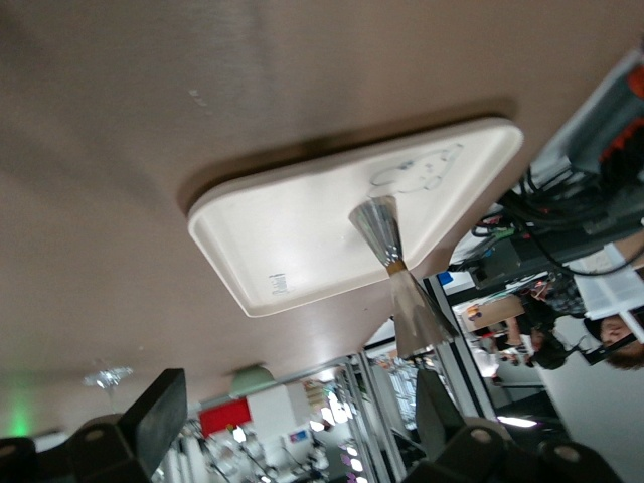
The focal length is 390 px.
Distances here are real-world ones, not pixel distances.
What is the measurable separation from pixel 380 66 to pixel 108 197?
0.488ft

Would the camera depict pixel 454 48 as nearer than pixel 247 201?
Yes

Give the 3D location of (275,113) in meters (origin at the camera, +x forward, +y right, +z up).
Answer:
(0.180, -0.023, 0.061)

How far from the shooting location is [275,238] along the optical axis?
12.11 inches

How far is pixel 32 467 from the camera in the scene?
9.8 cm

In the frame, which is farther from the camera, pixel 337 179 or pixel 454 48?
pixel 337 179

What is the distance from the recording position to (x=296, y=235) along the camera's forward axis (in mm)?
315

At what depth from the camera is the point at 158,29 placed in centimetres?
12.7

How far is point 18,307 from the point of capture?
11.12 inches

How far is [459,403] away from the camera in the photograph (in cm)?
57.8

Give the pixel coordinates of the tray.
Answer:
(292, 235)

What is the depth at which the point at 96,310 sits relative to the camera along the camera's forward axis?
0.333 meters

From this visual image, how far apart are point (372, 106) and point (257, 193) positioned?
8.5cm

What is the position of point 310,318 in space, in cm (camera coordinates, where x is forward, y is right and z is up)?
(67.0, -2.5, -12.5)

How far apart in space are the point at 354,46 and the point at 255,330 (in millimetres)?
531

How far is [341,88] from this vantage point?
17.8cm

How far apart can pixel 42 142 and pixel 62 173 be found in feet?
0.071

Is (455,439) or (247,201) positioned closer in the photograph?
(455,439)
